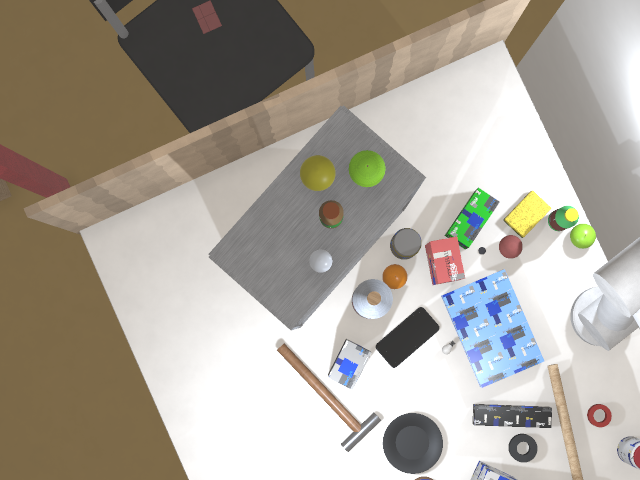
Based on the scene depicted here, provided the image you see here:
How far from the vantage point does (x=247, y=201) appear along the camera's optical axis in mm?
2744

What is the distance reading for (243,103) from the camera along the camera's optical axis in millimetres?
3239

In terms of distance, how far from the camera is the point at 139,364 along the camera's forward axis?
8.923ft

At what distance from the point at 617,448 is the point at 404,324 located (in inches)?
23.08

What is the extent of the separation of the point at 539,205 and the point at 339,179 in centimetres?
76.6

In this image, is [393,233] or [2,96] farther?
[2,96]

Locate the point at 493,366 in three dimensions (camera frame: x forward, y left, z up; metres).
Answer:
(2.680, -0.413, -0.301)

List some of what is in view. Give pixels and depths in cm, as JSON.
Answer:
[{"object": "ball", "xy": [320, 261], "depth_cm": 207.0}]

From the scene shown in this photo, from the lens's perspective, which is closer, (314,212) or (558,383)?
(314,212)

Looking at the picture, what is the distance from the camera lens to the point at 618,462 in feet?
8.824

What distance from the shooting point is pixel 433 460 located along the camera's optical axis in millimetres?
2681

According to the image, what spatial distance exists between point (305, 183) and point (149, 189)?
2.153 feet

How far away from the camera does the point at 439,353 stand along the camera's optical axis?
106.80 inches

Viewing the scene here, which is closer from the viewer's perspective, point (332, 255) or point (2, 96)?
point (332, 255)

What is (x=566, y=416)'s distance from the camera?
8.773 feet

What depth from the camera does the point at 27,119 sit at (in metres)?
3.709

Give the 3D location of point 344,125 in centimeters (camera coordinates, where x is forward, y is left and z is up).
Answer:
(213.0, -4.6, 21.7)

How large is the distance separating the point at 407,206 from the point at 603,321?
549mm
